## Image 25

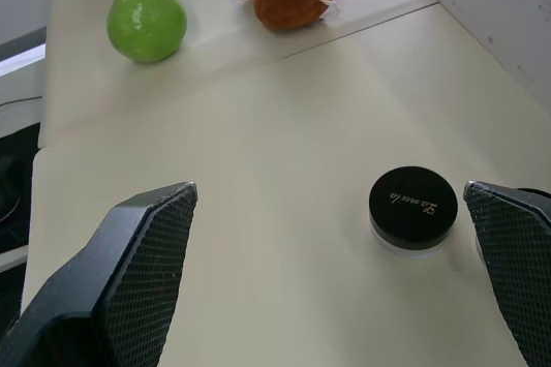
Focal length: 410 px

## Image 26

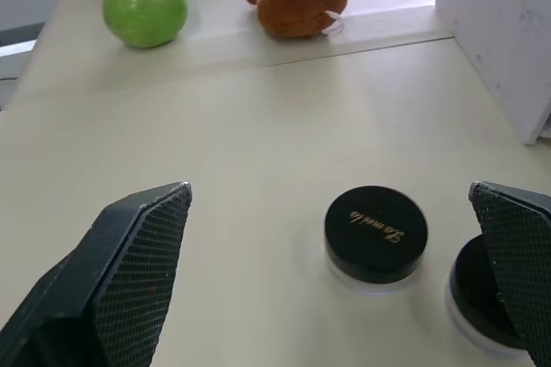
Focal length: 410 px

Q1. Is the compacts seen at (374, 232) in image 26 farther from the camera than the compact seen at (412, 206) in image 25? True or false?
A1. false

